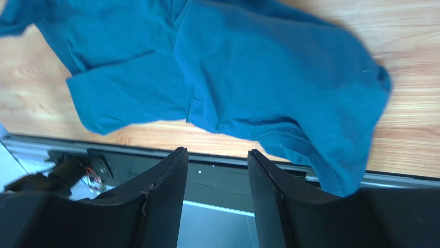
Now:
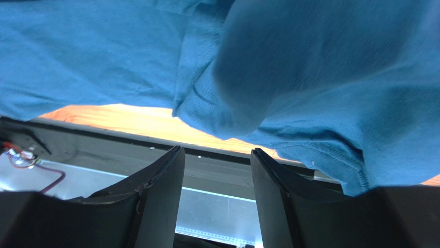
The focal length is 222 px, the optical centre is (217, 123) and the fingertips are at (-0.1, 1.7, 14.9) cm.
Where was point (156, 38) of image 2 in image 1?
[173, 72]
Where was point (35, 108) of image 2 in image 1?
[110, 127]
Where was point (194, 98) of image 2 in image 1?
[194, 102]
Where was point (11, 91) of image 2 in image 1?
[100, 115]
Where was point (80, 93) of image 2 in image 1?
[135, 113]
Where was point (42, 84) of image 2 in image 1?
[116, 109]
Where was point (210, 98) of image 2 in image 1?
[199, 97]
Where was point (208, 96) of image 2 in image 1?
[199, 96]
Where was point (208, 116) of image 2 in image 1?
[200, 110]
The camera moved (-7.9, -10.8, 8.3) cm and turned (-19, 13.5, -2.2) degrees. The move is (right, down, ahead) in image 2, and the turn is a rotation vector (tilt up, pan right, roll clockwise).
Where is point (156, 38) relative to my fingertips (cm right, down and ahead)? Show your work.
Same point in image 1: (173, 72)
Lens distortion: small
With the camera's turn undone = (173, 72) rotated by (19, -13.5, 2.2) degrees = (106, -28)
Disparity in y = -28 − 38 = -66 px
Pixels from centre = -28 − 123 = -151 px
Depth = (focal length × move down − pixels from centre × move ahead) ÷ disparity = (222 × (-10.8) − (-151) × 8.3) ÷ (-66) = (-2397.6 − (-1253.3)) ÷ (-66) = -1144.3 ÷ (-66) = 17.3 cm
Right of the camera = (x − centre x) × depth ÷ focal length = (156 − 217) × 17.3 ÷ 222 = -4.8 cm
Down from the camera = (y − centre y) × depth ÷ focal length = (38 − 123) × 17.3 ÷ 222 = -6.6 cm
From the fingertips = (right, down, depth) − fingertips = (-4.8, -6.6, 17.3) − (-0.1, 1.7, 14.9) = (-4.7, -8.3, 2.4) cm
Between the fingers? no
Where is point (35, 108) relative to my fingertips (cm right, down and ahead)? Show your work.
Same point in image 1: (110, 127)
Lens distortion: small
With the camera's turn undone = (110, 127) rotated by (19, -13.5, 2.2) degrees = (27, 38)
Disparity in y = 38 − 108 = -70 px
Pixels from centre = 38 − 123 = -85 px
Depth = (focal length × move down − pixels from centre × move ahead) ÷ disparity = (222 × (-10.8) − (-85) × 8.3) ÷ (-70) = (-2397.6 − (-705.5)) ÷ (-70) = -1692.1 ÷ (-70) = 24.2 cm
Right of the camera = (x − centre x) × depth ÷ focal length = (35 − 217) × 24.2 ÷ 222 = -19.8 cm
Down from the camera = (y − centre y) × depth ÷ focal length = (108 − 123) × 24.2 ÷ 222 = -1.6 cm
From the fingertips = (right, down, depth) − fingertips = (-19.8, -1.6, 24.2) − (-0.1, 1.7, 14.9) = (-19.7, -3.3, 9.3) cm
Between the fingers? no
